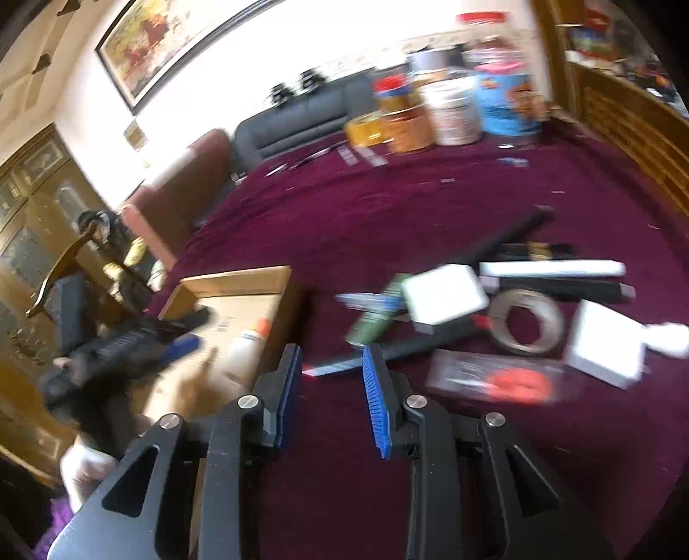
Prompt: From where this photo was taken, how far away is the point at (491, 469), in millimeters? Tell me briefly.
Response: From the viewpoint of this photo, the point at (491, 469) is 46mm away.

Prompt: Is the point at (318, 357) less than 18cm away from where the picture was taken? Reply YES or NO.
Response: NO

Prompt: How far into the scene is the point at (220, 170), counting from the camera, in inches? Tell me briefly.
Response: Looking through the camera, the point at (220, 170) is about 59.7in away.

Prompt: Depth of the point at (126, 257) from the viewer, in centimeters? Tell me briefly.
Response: The point at (126, 257) has a depth from the camera of 141.2cm.

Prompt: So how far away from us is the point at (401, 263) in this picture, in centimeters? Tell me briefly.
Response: In camera coordinates, the point at (401, 263) has a depth of 25.8cm.

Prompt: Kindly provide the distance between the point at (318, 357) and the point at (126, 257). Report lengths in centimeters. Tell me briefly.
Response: The point at (126, 257) lies at a distance from the point at (318, 357) of about 184.4cm.

